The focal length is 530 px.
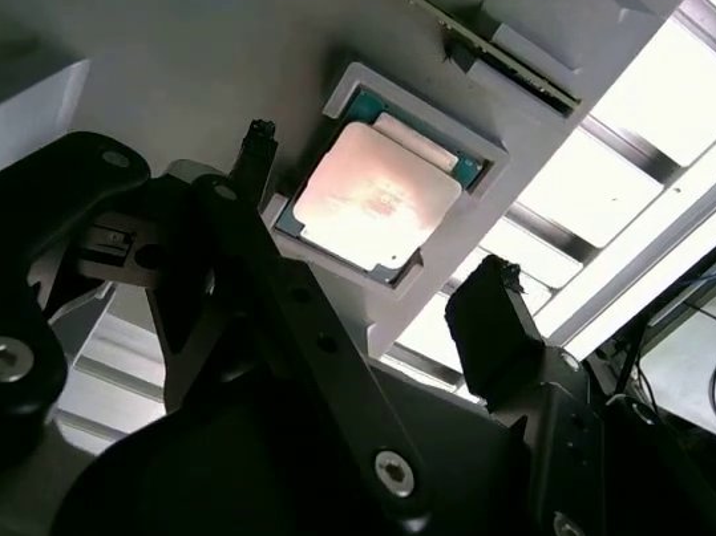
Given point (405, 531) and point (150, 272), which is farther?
point (150, 272)

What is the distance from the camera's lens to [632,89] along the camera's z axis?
0.170m

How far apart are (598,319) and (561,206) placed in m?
0.060

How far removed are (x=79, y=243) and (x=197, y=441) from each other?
1.81 inches

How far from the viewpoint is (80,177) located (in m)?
0.089

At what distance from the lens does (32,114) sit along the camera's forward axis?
137mm

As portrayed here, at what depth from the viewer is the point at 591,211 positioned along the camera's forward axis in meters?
0.196

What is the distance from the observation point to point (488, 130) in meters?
0.168

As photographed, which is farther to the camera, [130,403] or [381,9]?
[130,403]

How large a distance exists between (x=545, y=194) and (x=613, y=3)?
65mm

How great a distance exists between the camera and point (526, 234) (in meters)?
0.200

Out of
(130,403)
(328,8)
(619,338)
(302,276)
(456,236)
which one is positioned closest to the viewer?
(302,276)

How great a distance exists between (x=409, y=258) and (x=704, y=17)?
0.116m

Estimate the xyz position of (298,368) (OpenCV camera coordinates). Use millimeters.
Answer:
(-8, 14, 74)

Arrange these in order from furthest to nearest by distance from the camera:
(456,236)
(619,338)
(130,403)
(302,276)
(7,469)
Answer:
(619,338) → (130,403) → (456,236) → (302,276) → (7,469)

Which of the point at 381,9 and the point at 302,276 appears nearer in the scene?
the point at 302,276

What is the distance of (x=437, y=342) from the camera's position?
23.0 centimetres

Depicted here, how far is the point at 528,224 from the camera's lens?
199 millimetres

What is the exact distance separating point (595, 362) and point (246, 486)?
1.363 m

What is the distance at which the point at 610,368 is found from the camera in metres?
1.232

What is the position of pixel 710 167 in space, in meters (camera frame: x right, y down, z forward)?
(0.123, -0.035, 0.187)

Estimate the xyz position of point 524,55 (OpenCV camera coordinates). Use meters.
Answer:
(0.043, -0.055, 0.135)

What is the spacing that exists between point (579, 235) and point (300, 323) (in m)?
0.154
